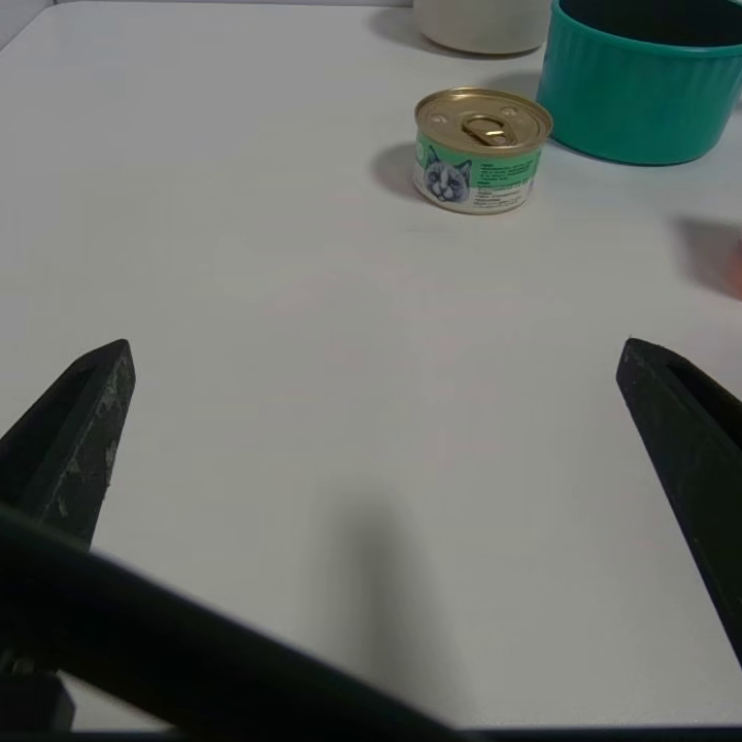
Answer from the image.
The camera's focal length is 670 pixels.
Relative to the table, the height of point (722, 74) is five centimetres.
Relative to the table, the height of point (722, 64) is six centimetres.
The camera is eighteen centimetres above the table.
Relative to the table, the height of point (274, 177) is zero centimetres.
